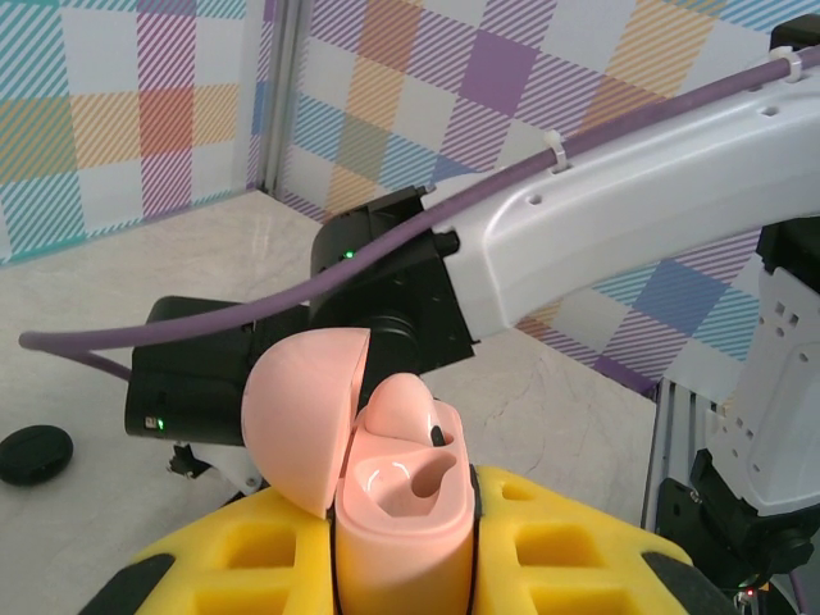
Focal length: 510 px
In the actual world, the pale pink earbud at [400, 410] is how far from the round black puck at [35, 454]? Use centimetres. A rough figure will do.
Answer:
approximately 41 cm
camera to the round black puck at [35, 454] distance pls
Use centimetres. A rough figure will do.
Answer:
approximately 37 cm
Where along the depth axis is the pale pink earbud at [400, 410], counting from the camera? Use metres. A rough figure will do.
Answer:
approximately 0.09 m
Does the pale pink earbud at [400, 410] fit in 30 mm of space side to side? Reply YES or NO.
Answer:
YES
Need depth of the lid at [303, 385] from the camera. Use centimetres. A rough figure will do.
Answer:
approximately 7 cm
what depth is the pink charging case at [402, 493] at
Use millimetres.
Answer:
approximately 76 mm
